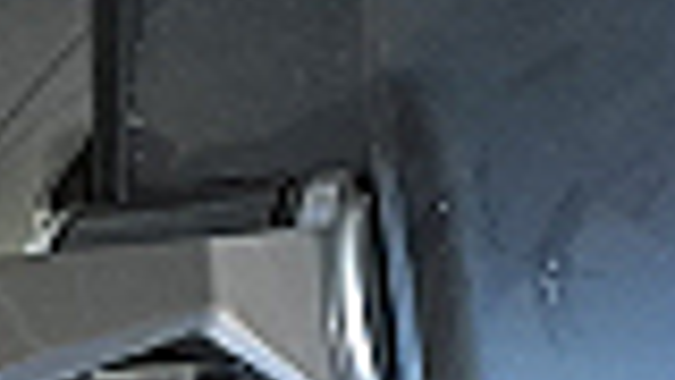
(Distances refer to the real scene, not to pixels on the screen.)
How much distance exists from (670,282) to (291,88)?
237mm

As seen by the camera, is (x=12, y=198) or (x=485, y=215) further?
(x=12, y=198)

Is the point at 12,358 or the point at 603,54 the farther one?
the point at 603,54

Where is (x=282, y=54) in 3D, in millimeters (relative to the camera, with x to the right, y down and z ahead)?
(-36, -87, 474)

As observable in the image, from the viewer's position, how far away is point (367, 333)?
333 millimetres

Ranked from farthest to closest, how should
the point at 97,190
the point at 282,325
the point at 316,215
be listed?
the point at 97,190
the point at 316,215
the point at 282,325

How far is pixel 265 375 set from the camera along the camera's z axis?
281mm

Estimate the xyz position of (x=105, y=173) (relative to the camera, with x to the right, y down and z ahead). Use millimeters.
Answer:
(-153, -11, 473)

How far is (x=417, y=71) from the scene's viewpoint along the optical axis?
0.419 meters

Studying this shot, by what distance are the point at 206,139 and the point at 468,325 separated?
0.201 meters

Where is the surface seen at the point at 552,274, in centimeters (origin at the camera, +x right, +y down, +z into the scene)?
(10.7, 4.2, 38.7)

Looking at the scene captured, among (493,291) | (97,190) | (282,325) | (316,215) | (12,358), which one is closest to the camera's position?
(12,358)

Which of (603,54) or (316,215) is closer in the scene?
(316,215)

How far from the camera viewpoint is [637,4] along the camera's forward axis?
1.296 ft

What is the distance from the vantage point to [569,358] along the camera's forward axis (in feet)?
1.243

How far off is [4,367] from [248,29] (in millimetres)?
368

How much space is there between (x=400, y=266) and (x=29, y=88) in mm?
290

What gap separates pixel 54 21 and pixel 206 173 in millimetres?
156

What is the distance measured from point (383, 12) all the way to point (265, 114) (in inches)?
3.86

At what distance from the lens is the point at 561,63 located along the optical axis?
0.400 meters

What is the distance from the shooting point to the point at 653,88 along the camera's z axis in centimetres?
38.7

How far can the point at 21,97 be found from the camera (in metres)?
0.489

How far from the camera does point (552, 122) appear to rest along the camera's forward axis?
1.304ft
